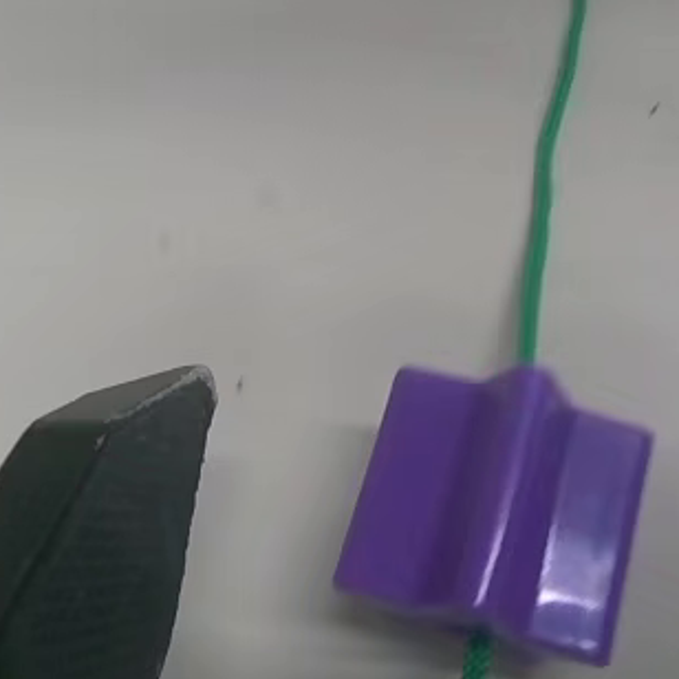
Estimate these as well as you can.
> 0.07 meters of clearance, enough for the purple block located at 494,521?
Yep.
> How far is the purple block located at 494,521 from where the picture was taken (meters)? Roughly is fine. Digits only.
0.09
